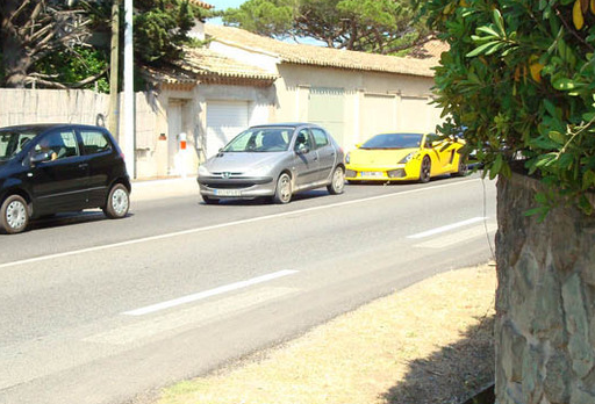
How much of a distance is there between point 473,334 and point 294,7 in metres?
44.3

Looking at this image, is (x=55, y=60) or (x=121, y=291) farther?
(x=55, y=60)

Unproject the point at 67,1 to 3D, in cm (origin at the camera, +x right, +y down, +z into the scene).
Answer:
(-668, -583, 2409)

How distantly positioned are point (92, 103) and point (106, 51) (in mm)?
2374

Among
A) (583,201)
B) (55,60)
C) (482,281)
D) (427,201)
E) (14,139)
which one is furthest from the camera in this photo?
(55,60)

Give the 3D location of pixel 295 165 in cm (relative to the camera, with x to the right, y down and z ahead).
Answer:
(-4, -77, 1756)

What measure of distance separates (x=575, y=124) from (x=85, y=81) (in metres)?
22.2

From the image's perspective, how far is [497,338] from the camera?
379cm

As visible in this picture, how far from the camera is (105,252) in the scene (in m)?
10.9

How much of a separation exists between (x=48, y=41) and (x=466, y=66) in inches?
838

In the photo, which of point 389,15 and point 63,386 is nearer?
point 63,386

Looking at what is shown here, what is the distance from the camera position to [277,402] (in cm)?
488

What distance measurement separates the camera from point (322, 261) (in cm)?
1024

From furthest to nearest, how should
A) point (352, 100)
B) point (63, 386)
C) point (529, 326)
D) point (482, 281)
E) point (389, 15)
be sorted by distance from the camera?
1. point (389, 15)
2. point (352, 100)
3. point (482, 281)
4. point (63, 386)
5. point (529, 326)

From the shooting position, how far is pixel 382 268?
976 centimetres

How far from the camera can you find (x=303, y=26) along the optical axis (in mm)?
49828

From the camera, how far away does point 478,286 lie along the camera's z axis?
8.10 metres

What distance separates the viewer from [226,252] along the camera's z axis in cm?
1091

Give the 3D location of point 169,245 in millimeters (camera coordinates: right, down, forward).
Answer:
(-1786, 606, 11504)

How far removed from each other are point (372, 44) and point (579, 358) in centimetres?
4798

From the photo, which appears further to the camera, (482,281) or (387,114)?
(387,114)

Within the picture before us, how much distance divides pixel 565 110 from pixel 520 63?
0.72 feet

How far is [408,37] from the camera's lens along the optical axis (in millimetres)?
49472
